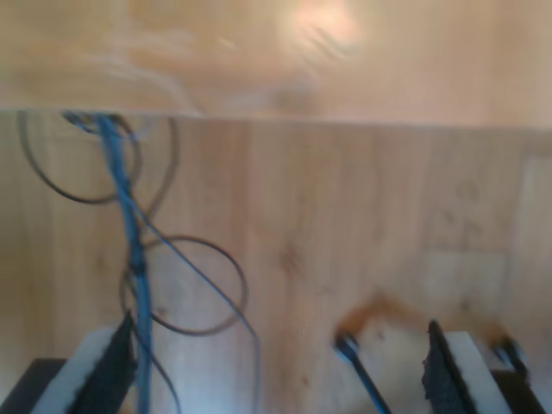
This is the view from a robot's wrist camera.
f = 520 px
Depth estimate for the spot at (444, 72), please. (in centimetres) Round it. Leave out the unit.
30
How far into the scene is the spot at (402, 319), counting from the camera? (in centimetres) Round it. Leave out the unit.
37
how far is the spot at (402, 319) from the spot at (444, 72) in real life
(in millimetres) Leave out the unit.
171
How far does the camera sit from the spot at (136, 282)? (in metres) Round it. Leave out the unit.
0.34
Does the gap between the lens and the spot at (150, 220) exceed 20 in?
No.
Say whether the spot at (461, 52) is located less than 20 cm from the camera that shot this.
No.
